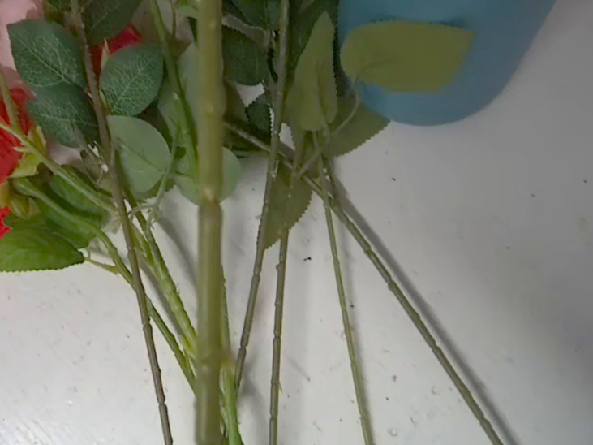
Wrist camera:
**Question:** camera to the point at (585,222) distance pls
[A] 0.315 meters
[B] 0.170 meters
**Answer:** [A]

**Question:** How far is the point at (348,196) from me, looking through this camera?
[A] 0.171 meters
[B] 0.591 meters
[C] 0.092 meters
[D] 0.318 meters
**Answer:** [D]

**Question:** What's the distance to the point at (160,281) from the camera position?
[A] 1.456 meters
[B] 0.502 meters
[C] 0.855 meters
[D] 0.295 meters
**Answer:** [D]

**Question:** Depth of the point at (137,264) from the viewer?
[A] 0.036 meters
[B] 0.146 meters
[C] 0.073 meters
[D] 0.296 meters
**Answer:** [D]

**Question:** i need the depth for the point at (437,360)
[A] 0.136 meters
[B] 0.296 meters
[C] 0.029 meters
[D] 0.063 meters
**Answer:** [B]

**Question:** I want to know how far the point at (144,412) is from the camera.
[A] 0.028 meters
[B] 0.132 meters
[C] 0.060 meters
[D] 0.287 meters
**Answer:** [D]

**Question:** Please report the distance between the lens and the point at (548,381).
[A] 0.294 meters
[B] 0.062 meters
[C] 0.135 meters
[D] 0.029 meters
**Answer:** [A]

